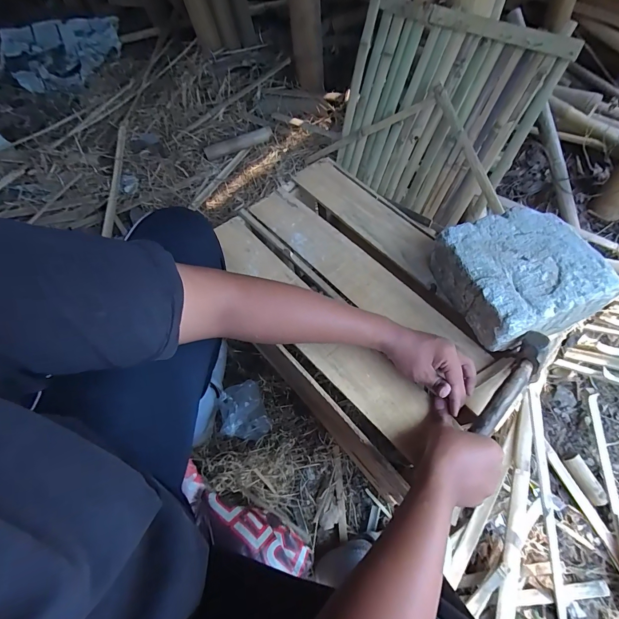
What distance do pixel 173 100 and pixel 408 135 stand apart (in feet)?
2.923

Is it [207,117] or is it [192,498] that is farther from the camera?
[207,117]

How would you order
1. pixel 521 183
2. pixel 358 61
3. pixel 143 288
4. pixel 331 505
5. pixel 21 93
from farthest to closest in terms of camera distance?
pixel 21 93
pixel 521 183
pixel 358 61
pixel 331 505
pixel 143 288

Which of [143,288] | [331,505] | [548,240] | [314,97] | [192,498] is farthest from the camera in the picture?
[314,97]

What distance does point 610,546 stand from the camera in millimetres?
643

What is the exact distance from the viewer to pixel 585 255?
0.464 m

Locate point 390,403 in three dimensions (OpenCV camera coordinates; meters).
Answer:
(0.123, 0.142, 0.492)

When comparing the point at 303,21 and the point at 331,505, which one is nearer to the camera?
the point at 331,505

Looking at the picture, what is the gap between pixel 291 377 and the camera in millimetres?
858

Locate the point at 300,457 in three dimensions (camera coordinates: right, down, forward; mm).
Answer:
(-17, 342, 772)

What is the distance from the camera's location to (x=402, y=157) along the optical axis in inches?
37.22

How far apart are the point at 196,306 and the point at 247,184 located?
2.678 ft

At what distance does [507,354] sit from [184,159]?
1123 millimetres

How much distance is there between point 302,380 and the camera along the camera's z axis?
849mm

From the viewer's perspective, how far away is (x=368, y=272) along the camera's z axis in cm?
58.4

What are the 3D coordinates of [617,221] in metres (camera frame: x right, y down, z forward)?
(0.926, -0.261, 0.944)

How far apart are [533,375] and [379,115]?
0.789 metres

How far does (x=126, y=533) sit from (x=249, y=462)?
475 millimetres

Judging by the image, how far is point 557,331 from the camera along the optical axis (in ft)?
1.642

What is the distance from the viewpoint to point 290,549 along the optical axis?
0.534 metres

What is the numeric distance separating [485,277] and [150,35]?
172.1cm

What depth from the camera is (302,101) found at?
3.864 ft

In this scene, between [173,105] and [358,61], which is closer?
[358,61]
